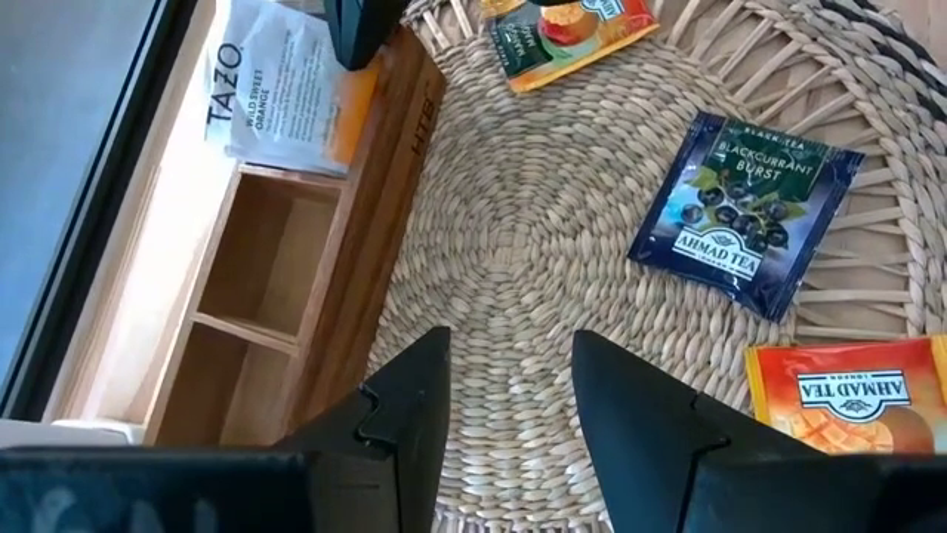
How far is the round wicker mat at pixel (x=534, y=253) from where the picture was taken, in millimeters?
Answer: In camera coordinates, the round wicker mat at pixel (x=534, y=253) has a depth of 227 mm.
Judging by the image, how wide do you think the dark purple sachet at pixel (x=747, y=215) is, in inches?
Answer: Width-wise, the dark purple sachet at pixel (x=747, y=215) comes in at 2.5 in.
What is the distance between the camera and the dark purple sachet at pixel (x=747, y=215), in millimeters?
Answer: In this image, the depth of the dark purple sachet at pixel (x=747, y=215) is roughly 193 mm.
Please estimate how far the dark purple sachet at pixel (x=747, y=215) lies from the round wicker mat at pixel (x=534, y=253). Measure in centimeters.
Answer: The segment joining the dark purple sachet at pixel (x=747, y=215) and the round wicker mat at pixel (x=534, y=253) has a length of 9.0 cm.
